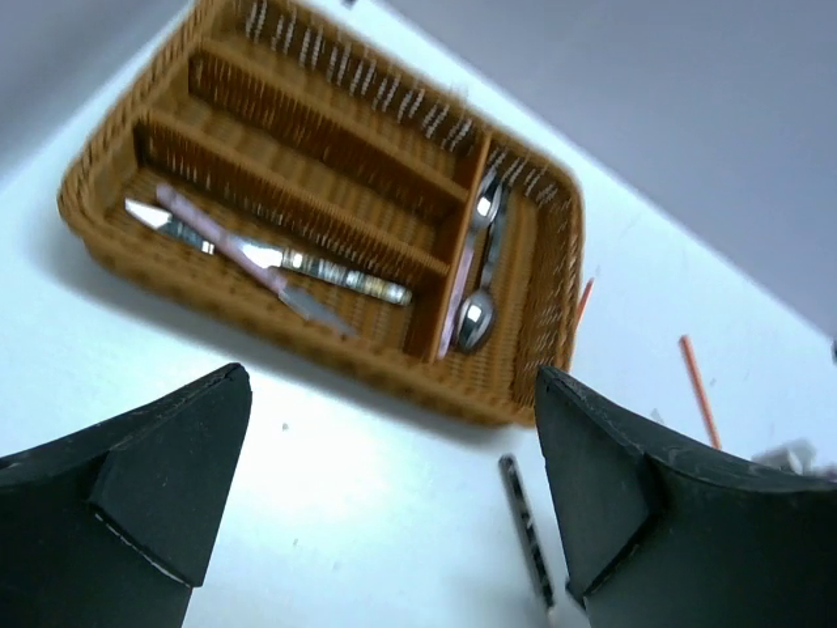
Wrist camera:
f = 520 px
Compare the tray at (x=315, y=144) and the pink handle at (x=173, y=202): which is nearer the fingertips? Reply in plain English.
The pink handle, it's closer.

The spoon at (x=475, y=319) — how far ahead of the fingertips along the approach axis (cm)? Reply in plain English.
Approximately 21.7 centimeters.

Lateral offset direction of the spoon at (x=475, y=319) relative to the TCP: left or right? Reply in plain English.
For the spoon at (x=475, y=319), it's right.

